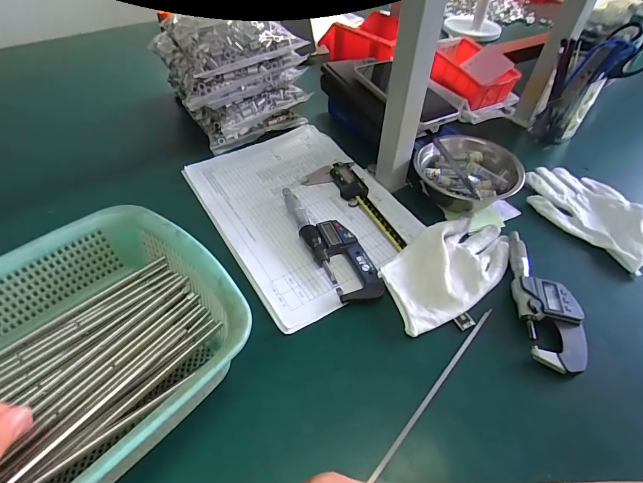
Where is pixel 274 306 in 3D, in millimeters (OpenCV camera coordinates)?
(-47, 66, 382)

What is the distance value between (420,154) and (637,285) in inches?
10.61

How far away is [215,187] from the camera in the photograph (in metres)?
0.497

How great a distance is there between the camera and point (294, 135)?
56.9 cm

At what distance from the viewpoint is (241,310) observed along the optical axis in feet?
0.975

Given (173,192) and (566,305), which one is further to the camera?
(173,192)

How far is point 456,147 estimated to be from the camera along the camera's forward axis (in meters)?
0.474

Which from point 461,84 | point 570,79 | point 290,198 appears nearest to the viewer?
point 290,198

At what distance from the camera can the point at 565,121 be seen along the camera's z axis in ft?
1.758

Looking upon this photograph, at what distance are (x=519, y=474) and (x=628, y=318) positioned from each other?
0.611 ft

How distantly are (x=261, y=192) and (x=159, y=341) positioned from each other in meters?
0.232

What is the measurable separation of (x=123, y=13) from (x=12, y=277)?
889 millimetres

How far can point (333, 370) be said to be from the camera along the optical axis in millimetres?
352

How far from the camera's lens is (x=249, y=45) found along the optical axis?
48.1cm

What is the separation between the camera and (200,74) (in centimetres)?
46.9

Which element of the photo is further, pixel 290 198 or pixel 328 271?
pixel 290 198

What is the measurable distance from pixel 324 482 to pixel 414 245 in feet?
0.820

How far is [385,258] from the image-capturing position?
1.388 feet

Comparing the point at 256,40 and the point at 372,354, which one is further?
the point at 256,40

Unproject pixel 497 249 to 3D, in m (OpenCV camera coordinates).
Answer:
(0.193, 0.009, 0.415)

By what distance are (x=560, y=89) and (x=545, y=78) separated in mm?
27

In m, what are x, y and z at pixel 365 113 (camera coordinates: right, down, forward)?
(0.062, -0.180, 0.529)

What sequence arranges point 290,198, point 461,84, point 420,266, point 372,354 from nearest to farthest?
point 372,354
point 420,266
point 290,198
point 461,84
